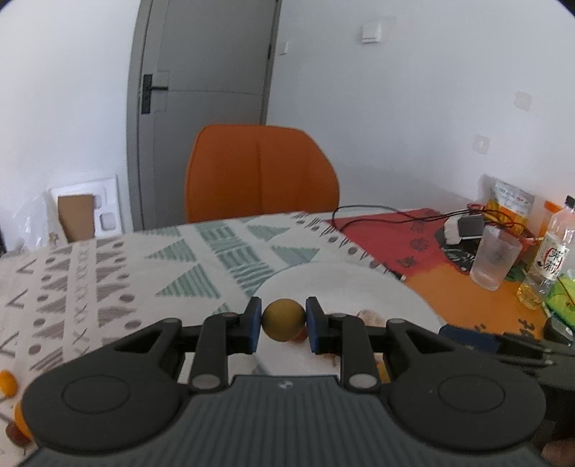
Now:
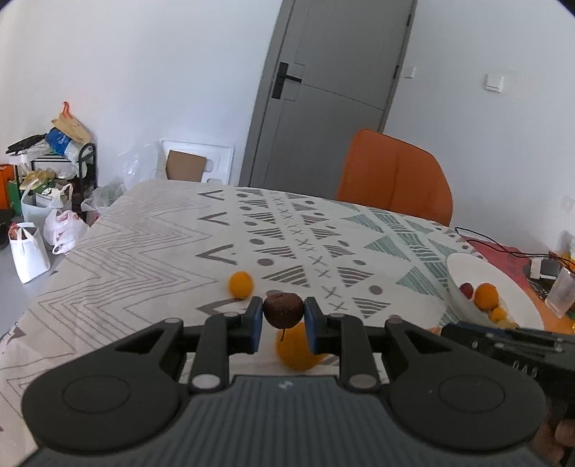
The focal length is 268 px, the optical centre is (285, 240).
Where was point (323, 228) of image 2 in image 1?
[114, 281]
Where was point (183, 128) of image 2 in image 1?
[65, 171]
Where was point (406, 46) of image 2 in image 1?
[278, 22]
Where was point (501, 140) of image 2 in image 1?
[387, 93]
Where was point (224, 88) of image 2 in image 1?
[93, 118]
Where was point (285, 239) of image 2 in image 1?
[66, 310]
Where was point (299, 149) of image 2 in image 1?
[181, 159]
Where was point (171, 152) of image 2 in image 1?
[59, 198]
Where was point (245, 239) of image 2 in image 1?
[32, 321]
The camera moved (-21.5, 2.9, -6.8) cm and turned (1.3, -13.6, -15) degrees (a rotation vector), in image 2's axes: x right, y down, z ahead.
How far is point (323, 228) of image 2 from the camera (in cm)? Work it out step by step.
Match in image 1: (114, 281)
Lens distortion: too large to triangulate
Depth ≈ 40.7 cm
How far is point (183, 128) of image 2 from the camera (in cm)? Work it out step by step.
Match in image 1: (65, 171)
Lens distortion: too large to triangulate
Depth ≈ 145.1 cm
